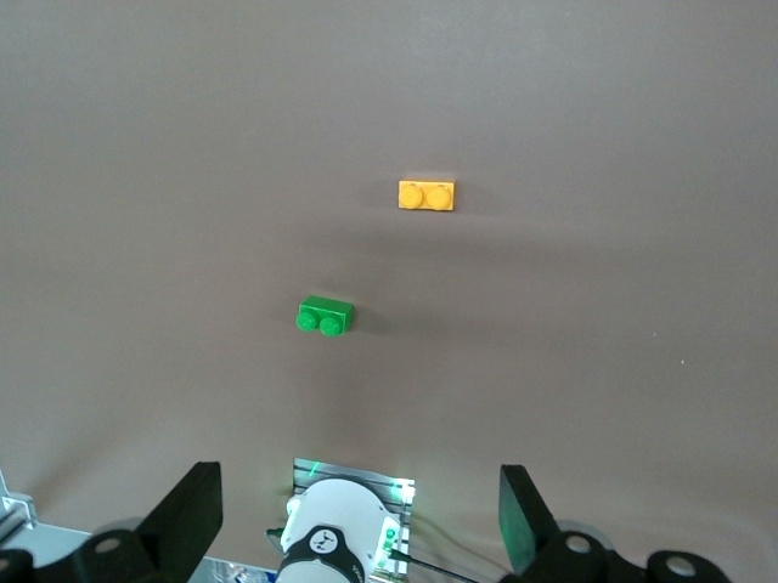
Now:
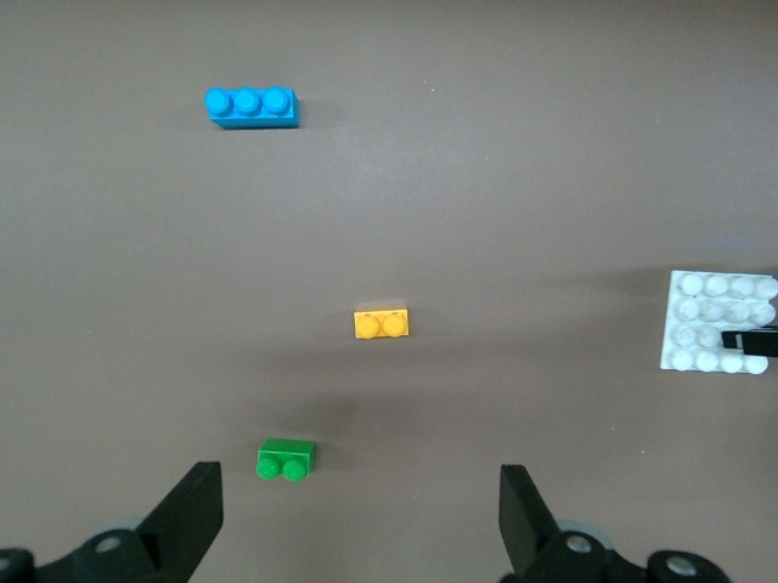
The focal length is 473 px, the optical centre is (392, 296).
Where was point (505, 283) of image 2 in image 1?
[565, 166]
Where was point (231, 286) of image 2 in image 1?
[282, 142]
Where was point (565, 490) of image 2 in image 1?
[591, 385]
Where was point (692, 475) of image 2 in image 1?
[731, 392]
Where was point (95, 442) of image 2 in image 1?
[162, 278]
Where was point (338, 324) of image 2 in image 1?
[383, 192]
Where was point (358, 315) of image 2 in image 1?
[403, 183]
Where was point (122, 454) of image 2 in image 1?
[184, 292]
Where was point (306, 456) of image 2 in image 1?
[343, 315]
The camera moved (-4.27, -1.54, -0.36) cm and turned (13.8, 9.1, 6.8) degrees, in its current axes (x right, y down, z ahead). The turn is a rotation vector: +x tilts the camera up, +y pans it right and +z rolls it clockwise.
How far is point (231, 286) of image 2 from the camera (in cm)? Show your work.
In image 1: (282, 142)
Lens distortion: small
Corrected for the turn = (282, 142) rotated by (-13.8, -9.1, -6.8) degrees = (195, 275)
Parallax in x = 195 - 231 = -36 px
Pixels from centre = 195 - 392 = -197 px
Depth = (focal length * move right - pixels from centre * move ahead) / parallax = (473 * (-4.27) - (-197) * (-0.36)) / (-36) = (-2019.71 - 70.92) / (-36) = -2090.63 / (-36) = 58.1 cm
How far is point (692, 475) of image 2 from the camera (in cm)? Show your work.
In image 1: (731, 392)
Lens distortion: small
Corrected for the turn = (731, 392) rotated by (-13.8, -9.1, -6.8) degrees = (661, 466)
Parallax in x = 661 - 692 = -31 px
Pixels from centre = 661 - 392 = 269 px
Depth = (focal length * move right - pixels from centre * move ahead) / parallax = (473 * (-4.27) - 269 * (-0.36)) / (-31) = (-2019.71 - (-96.84)) / (-31) = -1922.87 / (-31) = 62.0 cm
